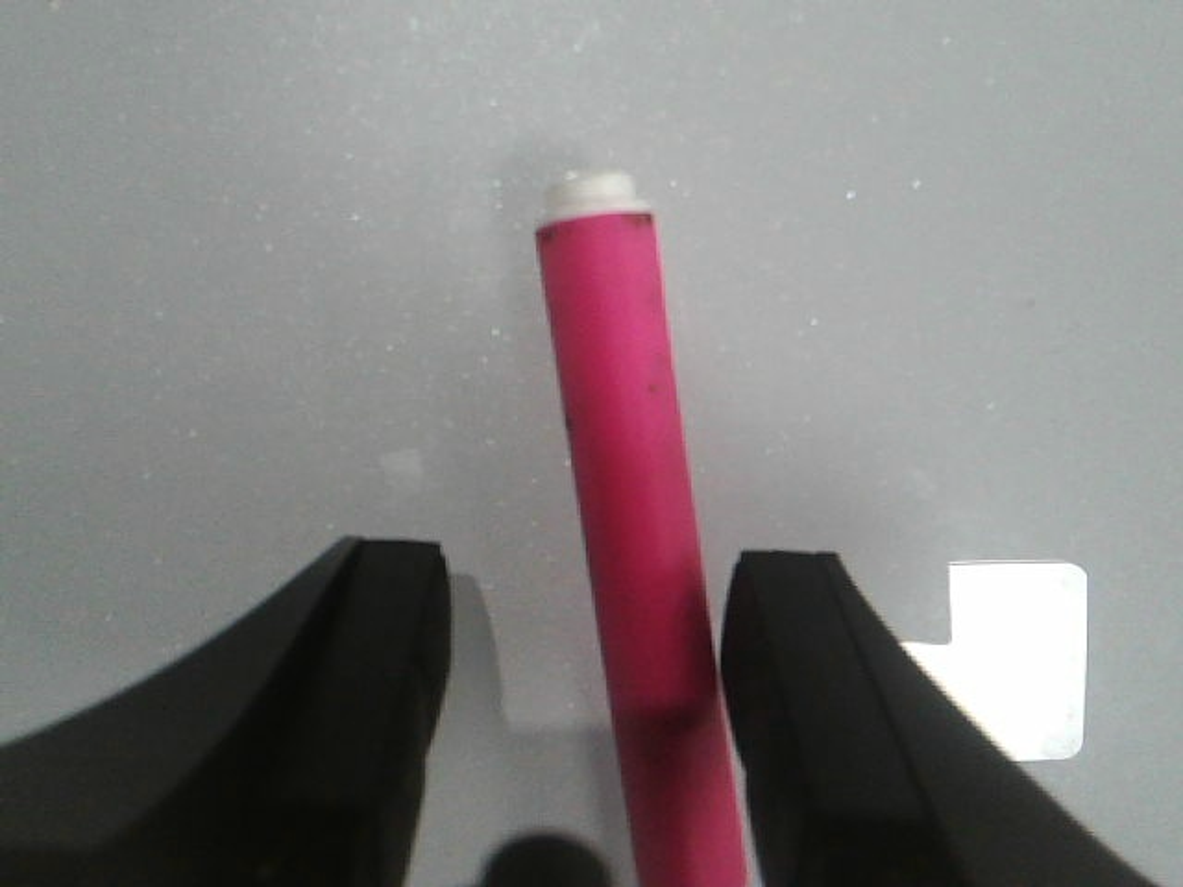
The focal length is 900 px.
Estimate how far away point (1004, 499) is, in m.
0.129
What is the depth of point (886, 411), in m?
0.129
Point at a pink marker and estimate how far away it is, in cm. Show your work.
Location: (597, 239)
Edges: (587, 541), (695, 525)
Apparent size = sqrt((695 - 587)^2 + (541 - 525)^2) = 109 px
Actual size: about 1.3 cm
Distance from the camera = focal length * actual size / apparent size = 900 * 1.3 / 109 = 10.7 cm
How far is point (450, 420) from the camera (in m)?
0.129
